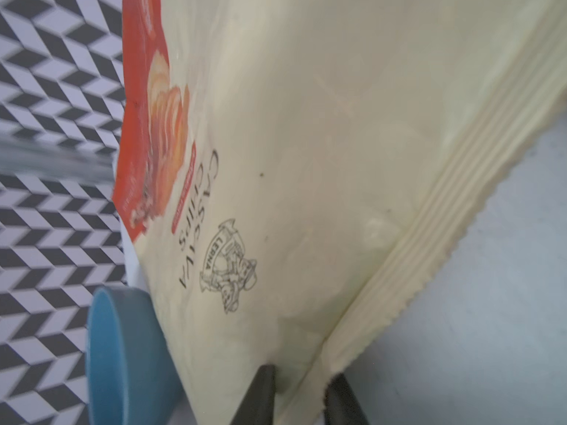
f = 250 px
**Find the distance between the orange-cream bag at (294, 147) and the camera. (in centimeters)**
8.1 centimeters.

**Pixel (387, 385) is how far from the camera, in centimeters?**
8.3 centimeters.

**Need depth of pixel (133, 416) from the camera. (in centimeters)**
13.2 centimeters.

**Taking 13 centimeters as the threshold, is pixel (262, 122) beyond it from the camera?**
No.

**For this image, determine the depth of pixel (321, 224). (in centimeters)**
7.4 centimeters.

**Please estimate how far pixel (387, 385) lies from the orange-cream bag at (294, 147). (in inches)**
3.3 inches.

